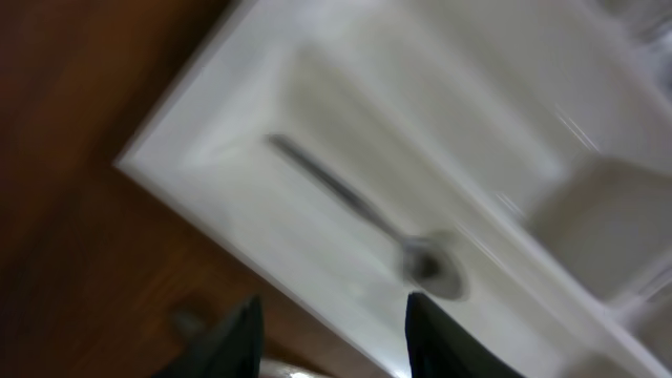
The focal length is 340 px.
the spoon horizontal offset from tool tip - 5.7 cm right.
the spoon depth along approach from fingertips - 10.0 cm.
